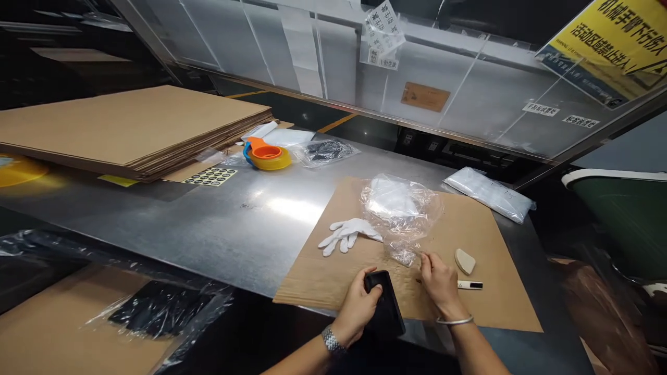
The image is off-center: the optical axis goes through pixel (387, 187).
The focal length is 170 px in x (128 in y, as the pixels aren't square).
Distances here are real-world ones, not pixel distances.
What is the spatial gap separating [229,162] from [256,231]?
0.360 meters

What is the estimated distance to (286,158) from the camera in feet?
1.898

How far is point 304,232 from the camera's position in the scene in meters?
0.413

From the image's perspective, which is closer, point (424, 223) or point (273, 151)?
point (424, 223)

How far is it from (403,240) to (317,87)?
72.2 centimetres

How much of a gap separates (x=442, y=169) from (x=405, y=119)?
30.3 cm

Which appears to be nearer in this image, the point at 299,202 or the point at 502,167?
the point at 299,202

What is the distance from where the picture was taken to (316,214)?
1.494 feet

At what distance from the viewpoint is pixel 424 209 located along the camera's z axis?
1.709 feet

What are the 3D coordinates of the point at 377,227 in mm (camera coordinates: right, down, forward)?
(-26, 140, 435)

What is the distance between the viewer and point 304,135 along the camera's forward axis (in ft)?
2.268

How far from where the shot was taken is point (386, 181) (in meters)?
0.519

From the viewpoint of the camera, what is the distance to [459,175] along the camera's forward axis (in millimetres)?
666

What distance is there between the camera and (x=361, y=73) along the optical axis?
516 mm

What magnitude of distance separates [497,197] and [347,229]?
0.547 metres

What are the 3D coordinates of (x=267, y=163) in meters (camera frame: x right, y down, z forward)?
(-0.395, -0.105, 0.547)

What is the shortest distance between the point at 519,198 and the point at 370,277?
631 mm

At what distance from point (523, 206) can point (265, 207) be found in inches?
32.61

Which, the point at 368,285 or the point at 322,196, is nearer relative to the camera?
the point at 368,285

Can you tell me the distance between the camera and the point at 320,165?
1.955 feet

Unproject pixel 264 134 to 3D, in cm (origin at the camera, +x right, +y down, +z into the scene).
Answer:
(-47.6, -27.3, 64.1)

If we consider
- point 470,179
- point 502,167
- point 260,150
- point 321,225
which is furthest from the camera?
point 502,167

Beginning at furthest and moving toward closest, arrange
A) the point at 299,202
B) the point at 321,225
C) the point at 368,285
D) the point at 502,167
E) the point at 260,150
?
the point at 502,167
the point at 260,150
the point at 299,202
the point at 321,225
the point at 368,285
